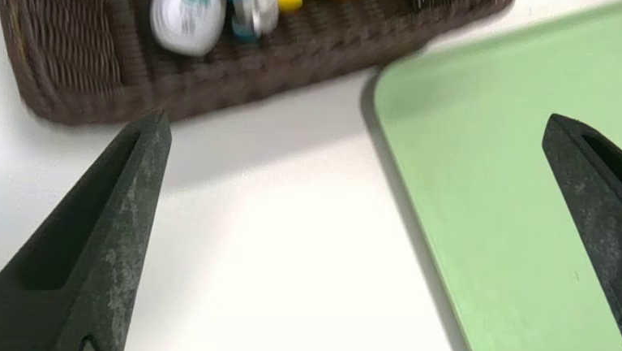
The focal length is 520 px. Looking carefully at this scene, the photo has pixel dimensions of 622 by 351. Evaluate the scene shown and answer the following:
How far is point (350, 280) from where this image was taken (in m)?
0.345

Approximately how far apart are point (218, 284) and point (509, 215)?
0.657 ft

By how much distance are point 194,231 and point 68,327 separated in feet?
0.953

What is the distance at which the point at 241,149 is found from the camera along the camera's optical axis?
377mm

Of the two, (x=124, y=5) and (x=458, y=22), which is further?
(x=124, y=5)

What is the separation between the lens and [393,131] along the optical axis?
37.7 cm

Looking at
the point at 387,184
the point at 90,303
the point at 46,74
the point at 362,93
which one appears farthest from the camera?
the point at 362,93

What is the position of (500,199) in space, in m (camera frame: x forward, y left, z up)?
(0.359, -0.131, -0.016)

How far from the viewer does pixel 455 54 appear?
394 mm

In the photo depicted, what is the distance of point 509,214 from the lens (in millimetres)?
356

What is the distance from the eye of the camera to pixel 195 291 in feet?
1.132

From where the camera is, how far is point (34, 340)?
69 millimetres

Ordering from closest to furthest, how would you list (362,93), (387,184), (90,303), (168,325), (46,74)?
(90,303) → (46,74) → (168,325) → (387,184) → (362,93)

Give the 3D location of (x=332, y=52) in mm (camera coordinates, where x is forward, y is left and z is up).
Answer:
(291, -12, 69)

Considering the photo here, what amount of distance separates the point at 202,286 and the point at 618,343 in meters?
0.265

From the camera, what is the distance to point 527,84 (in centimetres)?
38.8

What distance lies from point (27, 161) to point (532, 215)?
0.358m

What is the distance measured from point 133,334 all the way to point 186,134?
13.9 cm

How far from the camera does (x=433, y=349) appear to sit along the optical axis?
1.082 ft

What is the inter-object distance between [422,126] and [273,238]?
13.3 cm

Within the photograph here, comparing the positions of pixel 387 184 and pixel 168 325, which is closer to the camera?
pixel 168 325

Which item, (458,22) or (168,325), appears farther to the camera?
(168,325)

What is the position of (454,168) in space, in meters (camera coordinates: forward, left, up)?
(0.367, -0.101, 0.005)
